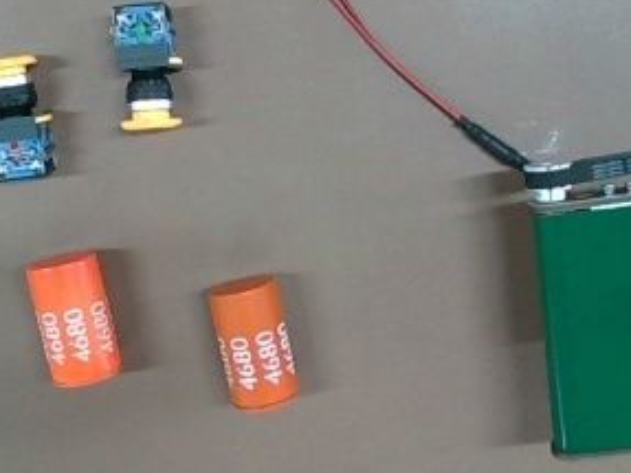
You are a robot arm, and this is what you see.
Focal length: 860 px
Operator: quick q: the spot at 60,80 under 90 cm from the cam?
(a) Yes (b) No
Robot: a
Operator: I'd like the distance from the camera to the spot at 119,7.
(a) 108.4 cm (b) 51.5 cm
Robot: b
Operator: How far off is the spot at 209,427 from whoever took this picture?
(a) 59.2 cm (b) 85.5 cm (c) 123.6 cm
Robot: a
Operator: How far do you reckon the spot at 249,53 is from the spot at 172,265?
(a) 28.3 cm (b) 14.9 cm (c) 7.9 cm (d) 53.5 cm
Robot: b
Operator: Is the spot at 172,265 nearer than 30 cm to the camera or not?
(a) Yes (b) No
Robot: b
